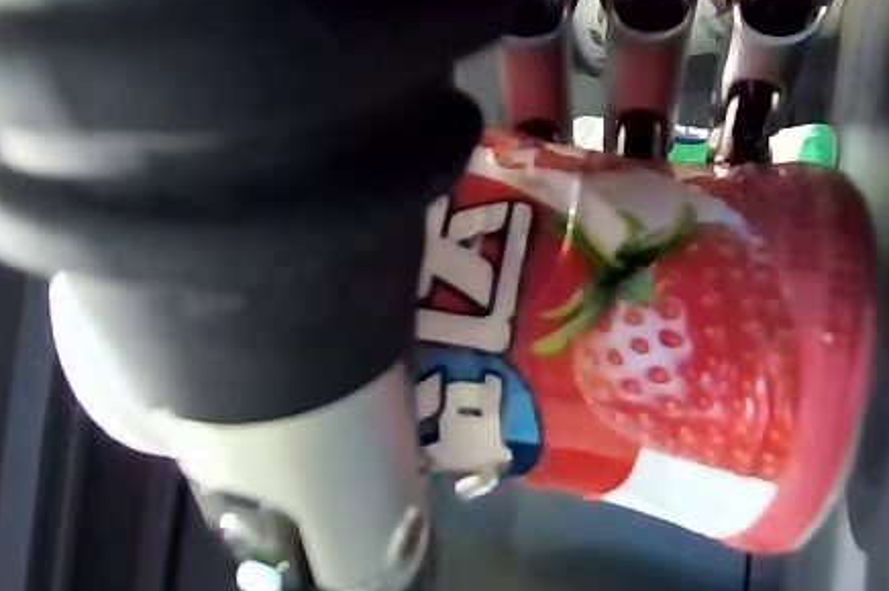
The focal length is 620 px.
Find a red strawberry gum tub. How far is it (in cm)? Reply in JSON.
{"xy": [643, 335], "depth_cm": 9.5}
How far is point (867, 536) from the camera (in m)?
0.121
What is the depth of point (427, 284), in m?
0.095
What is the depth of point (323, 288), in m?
0.059
